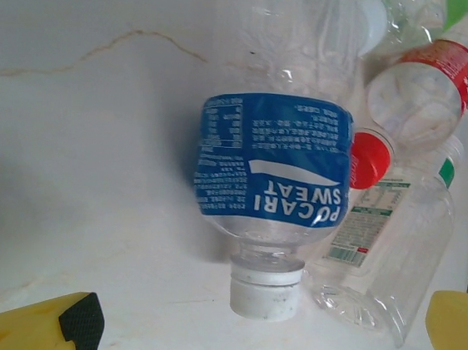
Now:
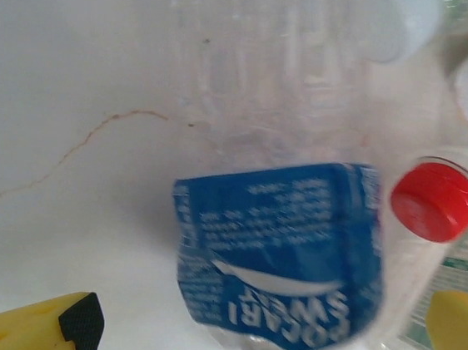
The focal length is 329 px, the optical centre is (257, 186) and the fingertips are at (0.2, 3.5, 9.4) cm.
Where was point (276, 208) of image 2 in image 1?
[312, 124]
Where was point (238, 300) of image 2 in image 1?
[263, 193]
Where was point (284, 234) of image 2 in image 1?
[313, 143]
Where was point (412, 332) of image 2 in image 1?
[333, 253]
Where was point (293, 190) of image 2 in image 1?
[322, 115]
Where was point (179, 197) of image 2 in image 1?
[227, 107]
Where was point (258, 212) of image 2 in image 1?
[300, 124]
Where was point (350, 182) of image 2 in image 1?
[348, 122]
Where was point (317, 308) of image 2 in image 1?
[328, 195]
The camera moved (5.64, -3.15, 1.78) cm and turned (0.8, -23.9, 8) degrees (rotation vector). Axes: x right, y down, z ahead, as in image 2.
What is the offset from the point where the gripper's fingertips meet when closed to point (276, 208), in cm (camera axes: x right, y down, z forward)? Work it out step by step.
In image 1: (312, 124)
Lens distortion: small
Corrected for the turn = (312, 124) rotated by (-0.8, 23.9, -8) degrees = (461, 99)
Shift in x = 461 - 276 = 185 px
Pixels from centre = 461 - 257 = 204 px
Depth = (focal length * move right - pixels from centre * move ahead) / shift = (329 * 5.64 - 204 * 1.78) / 185 = (1855.56 - 363.12) / 185 = 1492.44 / 185 = 8.1 cm
Right of the camera = (x - centre x) * depth / focal length = (276 - 257) * 8.1 / 329 = 0.5 cm
Down from the camera = (y - centre y) * depth / focal length = (208 - 186) * 8.1 / 329 = 0.5 cm
Offset = (right, down, depth) - fingertips = (0.5, 0.5, 8.1) - (0.2, 3.5, 9.4) = (0.3, -3.0, -1.3) cm
Would the fingertips close on that exact spot? no
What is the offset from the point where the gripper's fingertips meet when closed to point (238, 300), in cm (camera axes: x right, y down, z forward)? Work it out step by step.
In image 1: (263, 193)
Lens distortion: small
Corrected for the turn = (263, 193) rotated by (-0.8, 23.9, -8) degrees = (411, 187)
Shift in x = 411 - 238 = 173 px
Pixels from centre = 411 - 257 = 154 px
Depth = (focal length * move right - pixels from centre * move ahead) / shift = (329 * 5.64 - 154 * 1.78) / 173 = (1855.56 - 274.12) / 173 = 1581.44 / 173 = 9.1 cm
Right of the camera = (x - centre x) * depth / focal length = (238 - 257) * 9.1 / 329 = -0.5 cm
Down from the camera = (y - centre y) * depth / focal length = (300 - 186) * 9.1 / 329 = 3.2 cm
Offset = (right, down, depth) - fingertips = (-0.5, 3.2, 9.1) - (0.2, 3.5, 9.4) = (-0.7, -0.3, -0.3) cm
Would the fingertips close on that exact spot? yes
